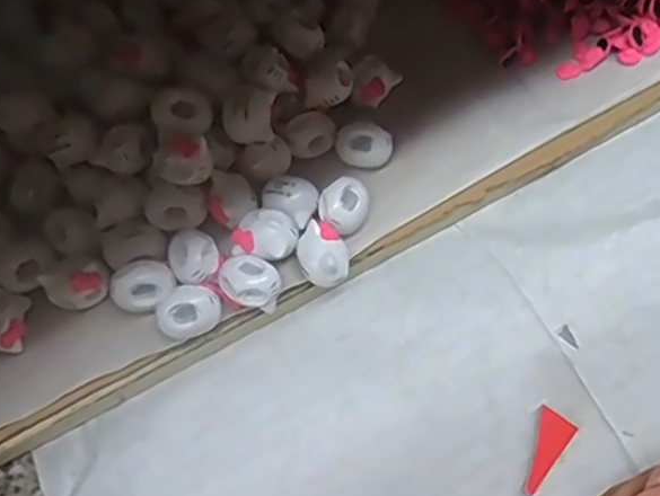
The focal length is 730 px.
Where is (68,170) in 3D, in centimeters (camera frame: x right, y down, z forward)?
(-11.9, -3.5, 34.6)

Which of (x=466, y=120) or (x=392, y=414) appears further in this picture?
(x=466, y=120)

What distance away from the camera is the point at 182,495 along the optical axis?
29.7cm

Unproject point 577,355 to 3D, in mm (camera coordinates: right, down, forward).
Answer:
(106, 46, 306)

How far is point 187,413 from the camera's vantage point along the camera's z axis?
314mm

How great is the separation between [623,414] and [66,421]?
231 millimetres

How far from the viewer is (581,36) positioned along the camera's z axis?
0.37 metres

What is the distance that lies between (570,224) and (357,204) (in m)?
0.10

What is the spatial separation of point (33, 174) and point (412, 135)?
0.18 metres

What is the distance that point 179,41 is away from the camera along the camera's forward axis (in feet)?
1.22

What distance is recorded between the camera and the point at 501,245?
33.2 centimetres

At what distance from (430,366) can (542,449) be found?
0.06 meters

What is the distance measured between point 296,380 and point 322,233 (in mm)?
64

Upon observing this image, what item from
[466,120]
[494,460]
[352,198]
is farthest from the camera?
[466,120]

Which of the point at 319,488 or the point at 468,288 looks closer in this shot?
the point at 319,488

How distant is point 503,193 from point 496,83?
0.207 ft

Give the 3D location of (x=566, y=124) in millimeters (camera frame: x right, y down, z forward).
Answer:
(115, -60, 346)

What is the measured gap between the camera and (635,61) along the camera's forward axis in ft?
1.18

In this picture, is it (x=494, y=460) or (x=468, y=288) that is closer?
(x=494, y=460)

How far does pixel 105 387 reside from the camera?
311 mm

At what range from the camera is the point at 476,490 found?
0.934ft

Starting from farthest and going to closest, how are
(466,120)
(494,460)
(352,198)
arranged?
(466,120) > (352,198) > (494,460)

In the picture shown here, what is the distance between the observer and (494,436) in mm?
292
